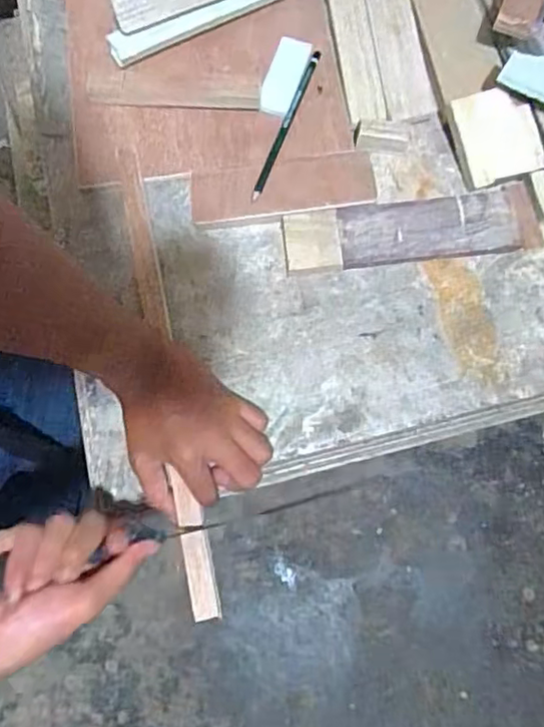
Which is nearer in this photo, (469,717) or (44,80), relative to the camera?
(44,80)

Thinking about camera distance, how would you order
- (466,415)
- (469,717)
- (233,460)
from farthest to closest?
(469,717) > (466,415) > (233,460)

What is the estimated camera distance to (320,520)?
123.6cm

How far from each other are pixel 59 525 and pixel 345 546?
0.93 m

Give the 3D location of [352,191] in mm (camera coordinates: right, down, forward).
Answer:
(69, -149, 497)

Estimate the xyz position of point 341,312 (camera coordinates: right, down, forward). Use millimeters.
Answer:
(58, -45, 497)

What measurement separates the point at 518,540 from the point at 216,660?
0.63 m

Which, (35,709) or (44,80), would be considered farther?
(35,709)

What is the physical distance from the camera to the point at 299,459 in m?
0.48

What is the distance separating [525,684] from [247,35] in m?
1.20

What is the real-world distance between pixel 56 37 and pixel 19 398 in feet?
1.15

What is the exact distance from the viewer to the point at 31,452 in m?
0.63

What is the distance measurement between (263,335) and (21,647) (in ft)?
0.88

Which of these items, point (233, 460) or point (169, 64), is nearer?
point (233, 460)

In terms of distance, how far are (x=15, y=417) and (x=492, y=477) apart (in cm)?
97.1

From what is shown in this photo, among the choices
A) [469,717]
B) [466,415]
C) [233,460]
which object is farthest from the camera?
[469,717]

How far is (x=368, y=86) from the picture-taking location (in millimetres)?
515

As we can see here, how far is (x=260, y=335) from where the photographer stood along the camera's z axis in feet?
1.63

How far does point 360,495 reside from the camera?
123.7 centimetres

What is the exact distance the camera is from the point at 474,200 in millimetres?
492

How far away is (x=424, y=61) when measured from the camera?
519mm

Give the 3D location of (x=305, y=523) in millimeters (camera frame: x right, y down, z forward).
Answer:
(66, 313, 1237)

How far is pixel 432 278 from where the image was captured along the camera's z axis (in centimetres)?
49.7
